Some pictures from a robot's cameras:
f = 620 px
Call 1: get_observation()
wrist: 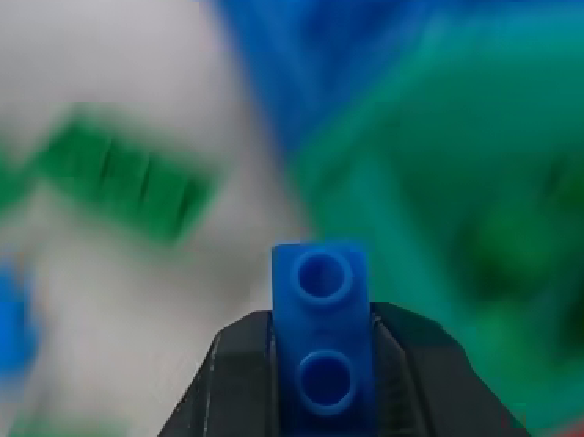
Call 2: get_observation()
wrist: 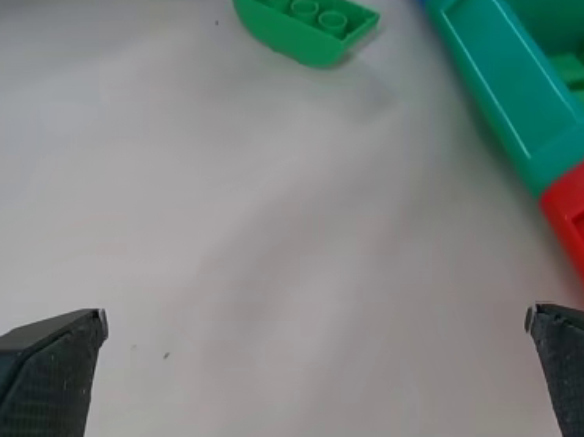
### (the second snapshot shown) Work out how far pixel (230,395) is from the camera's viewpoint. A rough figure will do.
8 inches.

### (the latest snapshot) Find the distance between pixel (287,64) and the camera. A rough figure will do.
12 inches.

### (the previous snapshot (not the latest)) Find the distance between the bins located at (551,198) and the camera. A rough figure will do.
10 inches.

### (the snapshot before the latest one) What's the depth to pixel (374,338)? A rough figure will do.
4 inches.

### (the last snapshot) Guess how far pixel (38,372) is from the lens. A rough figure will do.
3 inches.

